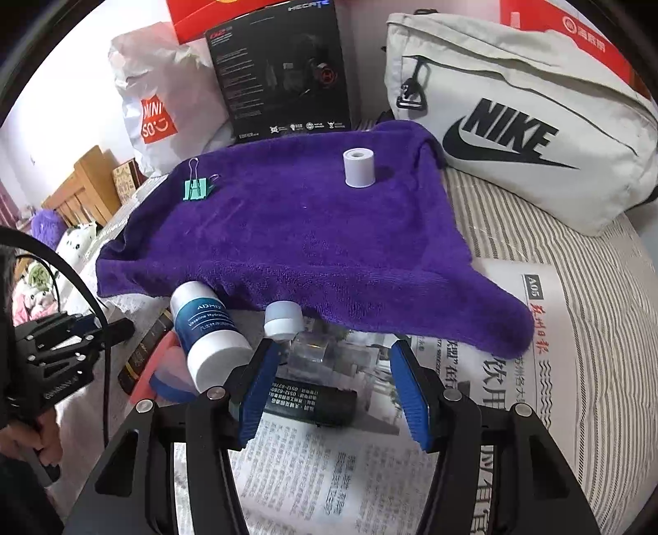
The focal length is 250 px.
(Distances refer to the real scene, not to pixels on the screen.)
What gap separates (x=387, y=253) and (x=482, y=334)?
8.6 cm

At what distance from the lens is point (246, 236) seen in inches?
8.31

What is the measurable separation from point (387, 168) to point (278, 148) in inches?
5.24

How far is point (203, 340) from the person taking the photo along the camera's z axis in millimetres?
105

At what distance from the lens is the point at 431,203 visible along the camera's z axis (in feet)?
0.549

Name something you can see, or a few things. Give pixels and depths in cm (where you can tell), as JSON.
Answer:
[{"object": "white cap", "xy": [287, 329], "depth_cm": 13.3}, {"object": "wooden headboard", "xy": [82, 185]}, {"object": "black cylinder", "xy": [312, 403], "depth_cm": 11.5}, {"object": "striped bed sheet", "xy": [576, 255]}]

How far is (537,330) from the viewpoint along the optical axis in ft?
0.395

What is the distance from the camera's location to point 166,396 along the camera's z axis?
0.117 meters

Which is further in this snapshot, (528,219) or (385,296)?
(528,219)

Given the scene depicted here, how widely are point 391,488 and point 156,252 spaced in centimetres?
28.8

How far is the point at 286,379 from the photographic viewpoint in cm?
12.8

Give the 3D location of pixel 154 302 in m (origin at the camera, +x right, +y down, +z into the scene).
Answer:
(-0.163, 0.020, 0.186)

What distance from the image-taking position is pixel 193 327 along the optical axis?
114 millimetres

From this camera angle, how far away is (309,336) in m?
0.133

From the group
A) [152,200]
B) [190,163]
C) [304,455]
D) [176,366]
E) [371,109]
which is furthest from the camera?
[371,109]

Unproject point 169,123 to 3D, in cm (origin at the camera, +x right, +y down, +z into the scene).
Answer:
(-26.4, -25.0, 28.4)

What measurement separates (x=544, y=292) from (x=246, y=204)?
0.276 metres

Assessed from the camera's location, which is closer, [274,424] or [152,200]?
[274,424]
